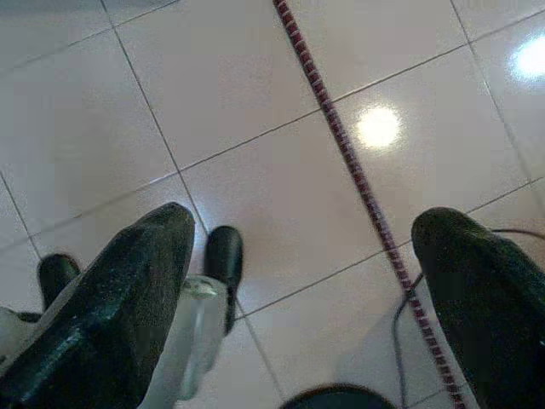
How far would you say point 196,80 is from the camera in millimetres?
626

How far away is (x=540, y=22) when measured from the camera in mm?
662

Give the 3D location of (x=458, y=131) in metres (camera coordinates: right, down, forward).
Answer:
(0.360, -0.133, 0.654)

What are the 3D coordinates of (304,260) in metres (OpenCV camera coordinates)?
(0.062, 0.111, 0.645)

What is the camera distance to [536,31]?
0.661m

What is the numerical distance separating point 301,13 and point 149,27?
280mm

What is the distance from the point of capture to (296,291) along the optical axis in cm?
65.0

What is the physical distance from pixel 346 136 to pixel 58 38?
0.550 m

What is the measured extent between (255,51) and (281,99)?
9.9cm

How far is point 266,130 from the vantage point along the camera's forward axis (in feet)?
2.077

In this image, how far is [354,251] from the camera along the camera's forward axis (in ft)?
2.127

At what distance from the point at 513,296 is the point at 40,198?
28.16 inches

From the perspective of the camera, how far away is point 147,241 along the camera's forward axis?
0.236 feet

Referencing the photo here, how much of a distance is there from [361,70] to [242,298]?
483mm

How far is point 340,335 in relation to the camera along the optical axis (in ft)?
2.153

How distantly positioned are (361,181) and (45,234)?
1.909ft

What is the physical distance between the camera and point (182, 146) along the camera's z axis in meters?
0.626

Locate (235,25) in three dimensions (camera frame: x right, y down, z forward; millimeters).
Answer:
(-65, -321, 627)
